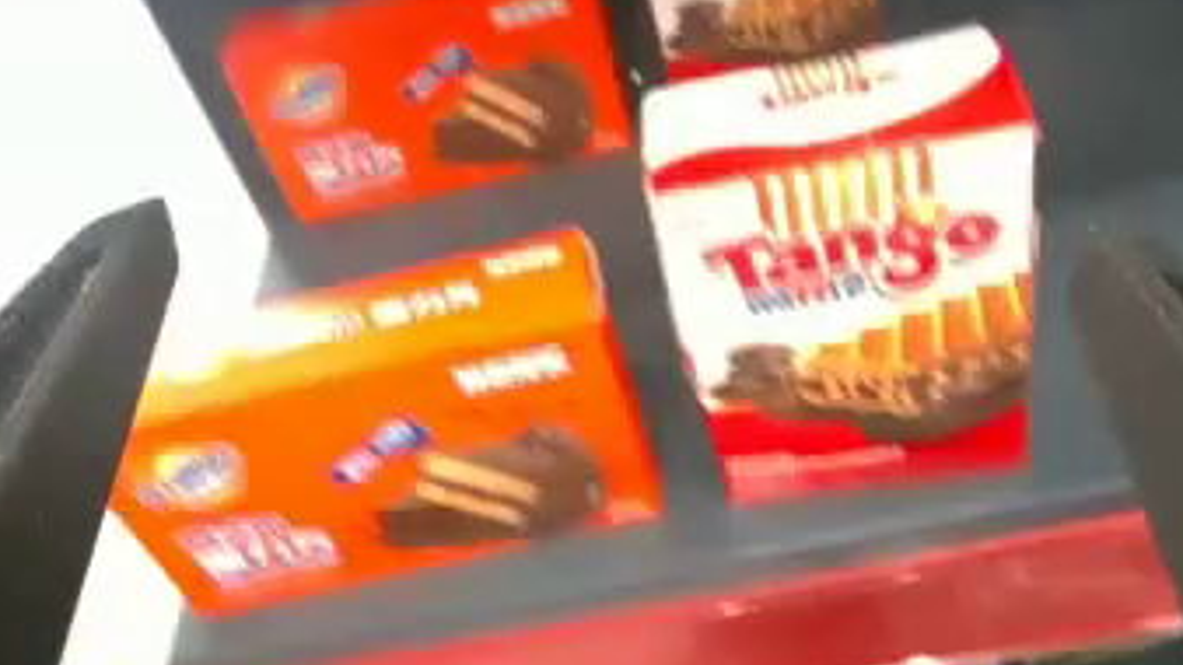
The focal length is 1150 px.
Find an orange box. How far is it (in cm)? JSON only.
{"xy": [425, 89], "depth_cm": 50.9}
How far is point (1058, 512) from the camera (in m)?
0.337
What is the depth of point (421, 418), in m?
0.338
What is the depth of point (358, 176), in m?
0.535
